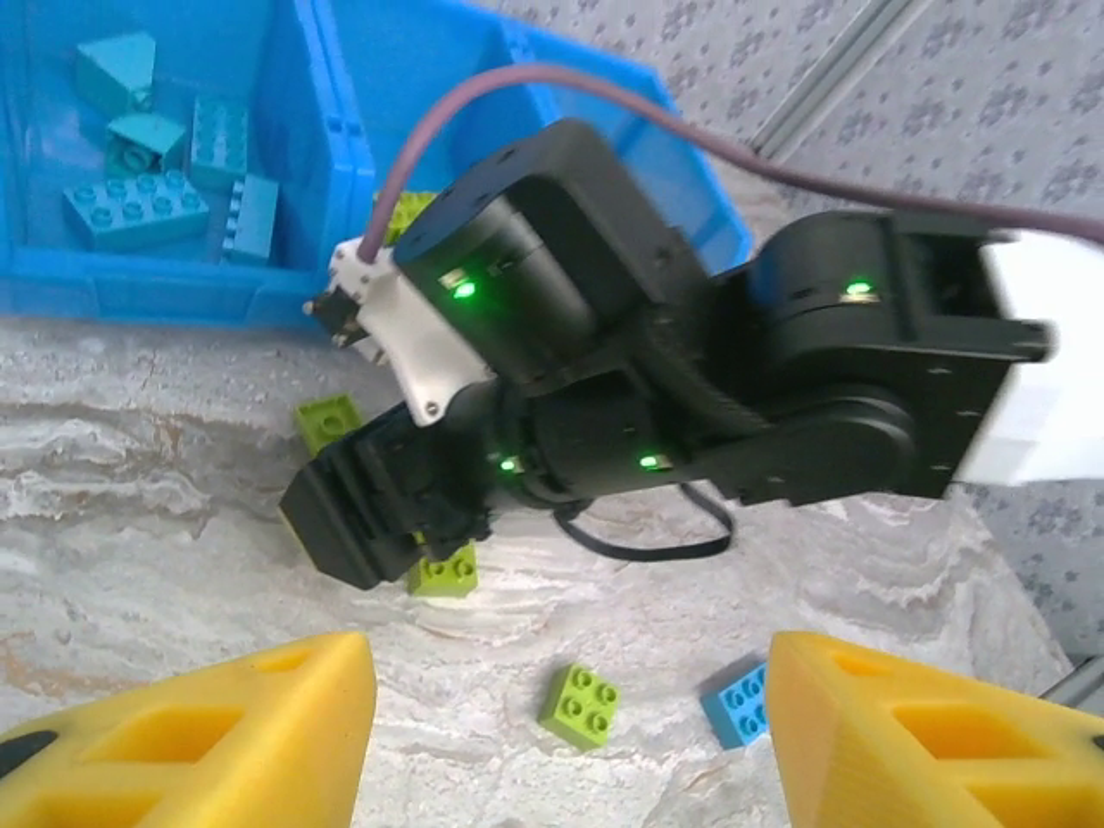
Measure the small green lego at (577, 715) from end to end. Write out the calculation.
Actual span ≈ 3.5 cm
Endpoints: (566, 739), (598, 676)
Apparent span = √((598 − 566)² + (739 − 676)²) = 71 px
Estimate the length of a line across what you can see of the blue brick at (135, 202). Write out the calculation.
Actual span ≈ 3.8 cm
Endpoints: (131, 179), (144, 245)
Apparent span = √((144 − 131)² + (245 − 179)²) = 67 px
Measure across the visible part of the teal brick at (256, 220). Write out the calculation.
Actual span ≈ 2.7 cm
Endpoints: (229, 216), (273, 223)
Apparent span = √((273 − 229)² + (223 − 216)²) = 45 px
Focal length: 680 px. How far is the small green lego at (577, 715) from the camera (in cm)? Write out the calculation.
Depth = focal length × actual span / apparent span = 680 × 3.5 / 71 = 33.5 cm
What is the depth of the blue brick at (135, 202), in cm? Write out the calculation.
Depth = focal length × actual span / apparent span = 680 × 3.8 / 67 = 38.6 cm
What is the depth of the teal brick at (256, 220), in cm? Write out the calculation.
Depth = focal length × actual span / apparent span = 680 × 2.7 / 45 = 40.8 cm
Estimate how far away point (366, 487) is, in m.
0.27
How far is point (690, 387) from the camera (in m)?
0.19
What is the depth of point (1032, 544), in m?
0.72
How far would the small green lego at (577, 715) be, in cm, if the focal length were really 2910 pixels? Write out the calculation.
Depth = focal length × actual span / apparent span = 2910 × 3.5 / 71 = 143.5 cm
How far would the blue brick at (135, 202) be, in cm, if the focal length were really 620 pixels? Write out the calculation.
Depth = focal length × actual span / apparent span = 620 × 3.8 / 67 = 35.2 cm
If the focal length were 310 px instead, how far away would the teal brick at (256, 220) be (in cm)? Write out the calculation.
Depth = focal length × actual span / apparent span = 310 × 2.7 / 45 = 18.6 cm
